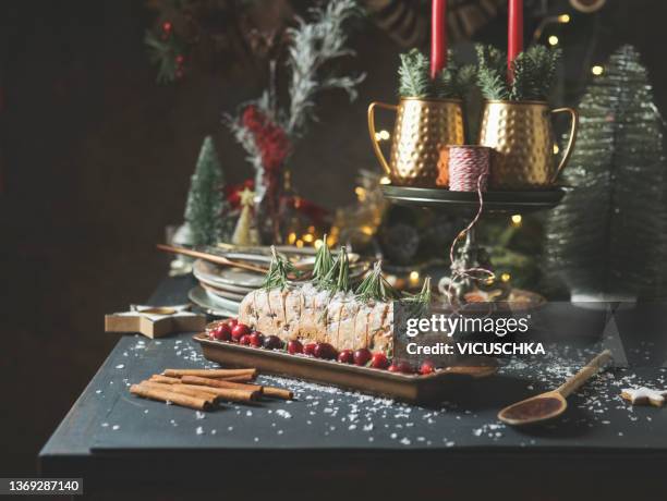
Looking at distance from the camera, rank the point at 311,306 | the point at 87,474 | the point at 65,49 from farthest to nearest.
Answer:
1. the point at 65,49
2. the point at 311,306
3. the point at 87,474

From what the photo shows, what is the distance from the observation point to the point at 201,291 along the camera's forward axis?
5.51 ft

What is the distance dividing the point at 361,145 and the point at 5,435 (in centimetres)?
135

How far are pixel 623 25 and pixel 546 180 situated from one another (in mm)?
1260

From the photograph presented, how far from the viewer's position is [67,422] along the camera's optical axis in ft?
3.22

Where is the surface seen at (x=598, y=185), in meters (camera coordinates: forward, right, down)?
(1.64, 0.51, -0.12)

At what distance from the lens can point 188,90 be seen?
96.7 inches

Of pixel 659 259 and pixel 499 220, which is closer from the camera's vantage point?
pixel 659 259

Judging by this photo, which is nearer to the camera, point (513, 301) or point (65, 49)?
point (513, 301)

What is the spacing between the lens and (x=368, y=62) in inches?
95.7

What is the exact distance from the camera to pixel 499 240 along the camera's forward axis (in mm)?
2080

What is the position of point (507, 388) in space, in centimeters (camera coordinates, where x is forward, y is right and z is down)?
(115, 23, 18)

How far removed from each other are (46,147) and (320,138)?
0.79 metres

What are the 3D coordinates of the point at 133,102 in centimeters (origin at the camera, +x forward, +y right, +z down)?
(247, -57, -42)

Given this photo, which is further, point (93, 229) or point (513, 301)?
point (93, 229)

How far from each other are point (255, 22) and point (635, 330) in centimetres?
135

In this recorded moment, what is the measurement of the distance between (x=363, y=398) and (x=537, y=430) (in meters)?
0.22

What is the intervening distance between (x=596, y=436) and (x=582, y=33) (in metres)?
1.60

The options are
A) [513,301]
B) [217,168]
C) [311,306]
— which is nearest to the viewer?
[311,306]

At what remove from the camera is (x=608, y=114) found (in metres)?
1.65

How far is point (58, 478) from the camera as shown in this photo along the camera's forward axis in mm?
896

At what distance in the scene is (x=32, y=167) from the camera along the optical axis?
8.14 ft

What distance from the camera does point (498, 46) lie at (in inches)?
93.2
